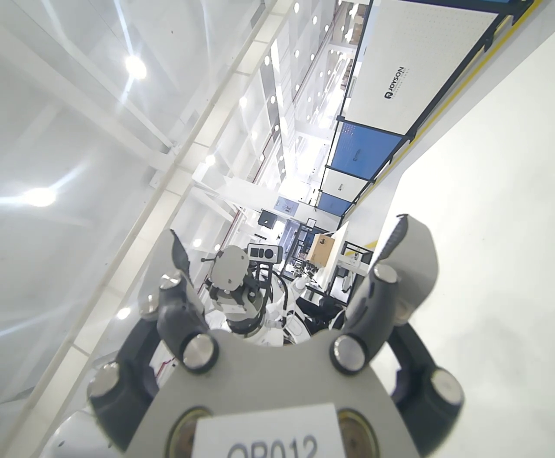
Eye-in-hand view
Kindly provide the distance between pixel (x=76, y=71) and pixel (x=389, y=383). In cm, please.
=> approximately 396 centimeters
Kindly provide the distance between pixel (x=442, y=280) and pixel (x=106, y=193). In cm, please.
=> approximately 416 centimeters
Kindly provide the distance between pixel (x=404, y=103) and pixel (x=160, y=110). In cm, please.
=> approximately 375 centimeters
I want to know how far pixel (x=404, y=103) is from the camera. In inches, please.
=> approximately 95 inches
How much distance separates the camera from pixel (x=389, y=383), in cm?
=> approximately 32 centimeters
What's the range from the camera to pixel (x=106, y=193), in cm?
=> approximately 308 centimeters
